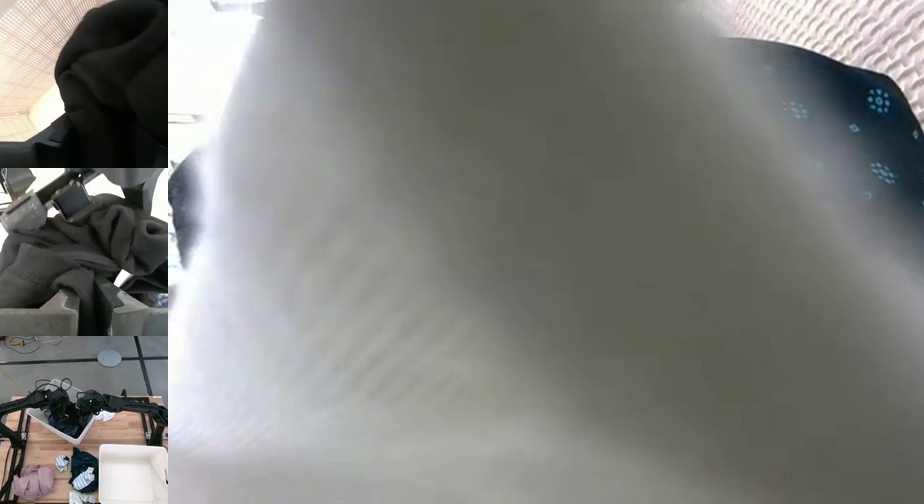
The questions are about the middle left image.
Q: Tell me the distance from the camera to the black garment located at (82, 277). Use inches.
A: About 3.3 inches from the camera.
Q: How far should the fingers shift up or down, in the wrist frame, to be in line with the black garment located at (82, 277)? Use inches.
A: The black garment located at (82, 277) is 0.5 inches up.
